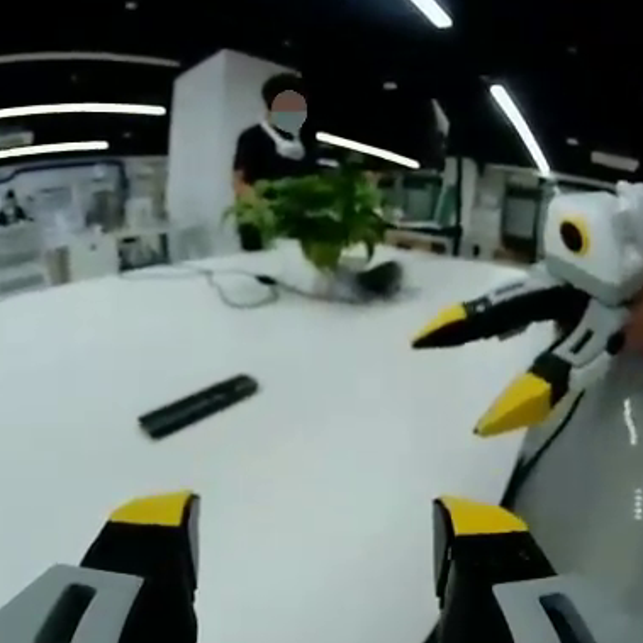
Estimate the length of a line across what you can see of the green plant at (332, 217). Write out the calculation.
Actual span ≈ 27.3 cm
Endpoints: (260, 234), (379, 207)
Span in pixels = √((379 − 260)² + (234 − 207)²) = 122 px
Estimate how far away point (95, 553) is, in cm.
6.4
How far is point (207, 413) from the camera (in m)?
0.364
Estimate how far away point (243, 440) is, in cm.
33.2
